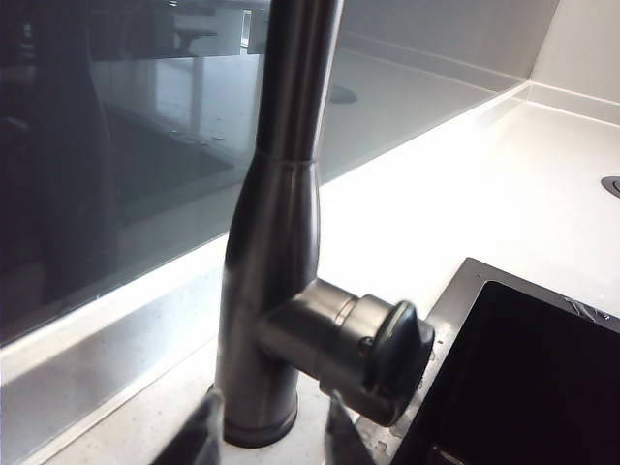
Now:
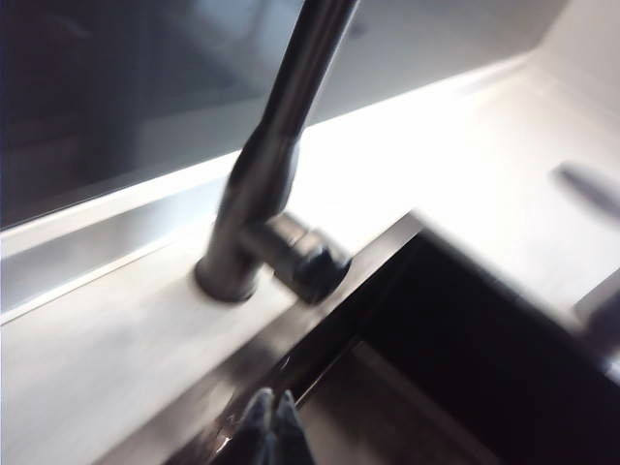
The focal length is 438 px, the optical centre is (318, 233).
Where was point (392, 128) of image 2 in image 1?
[411, 182]
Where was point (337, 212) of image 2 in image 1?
[379, 282]
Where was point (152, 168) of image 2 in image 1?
[129, 269]
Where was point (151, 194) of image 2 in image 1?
[130, 303]
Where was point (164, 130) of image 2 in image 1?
[135, 214]
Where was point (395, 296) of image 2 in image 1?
[476, 376]
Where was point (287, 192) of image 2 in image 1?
[314, 250]
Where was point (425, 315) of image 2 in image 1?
[523, 392]
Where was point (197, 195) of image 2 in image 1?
[195, 293]
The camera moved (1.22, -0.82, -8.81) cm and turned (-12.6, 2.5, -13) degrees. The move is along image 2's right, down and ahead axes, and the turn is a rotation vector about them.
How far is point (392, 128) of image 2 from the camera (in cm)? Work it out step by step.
In image 1: (411, 182)
Lens distortion: small
Without the rotation = (411, 182) rotated by (12.6, -2.5, 13) degrees = (416, 103)
Parallax in y = 103 - 128 = -25 px
Pixels from centre = 103 - 233 = -130 px
Depth = (focal length * move down - pixels from centre * move ahead) / parallax = (438 * (-0.82) - (-130) * (-8.81)) / (-25) = (-359.16 - 1145.3) / (-25) = -1504.46 / (-25) = 60.2 cm
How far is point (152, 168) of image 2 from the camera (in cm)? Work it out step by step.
In image 1: (129, 269)
Lens distortion: small
Without the rotation = (129, 269) rotated by (12.6, -2.5, 13) degrees = (110, 125)
Parallax in y = 125 - 168 = -43 px
Pixels from centre = 125 - 233 = -108 px
Depth = (focal length * move down - pixels from centre * move ahead) / parallax = (438 * (-0.82) - (-108) * (-8.81)) / (-43) = (-359.16 - 951.48) / (-43) = -1310.64 / (-43) = 30.5 cm
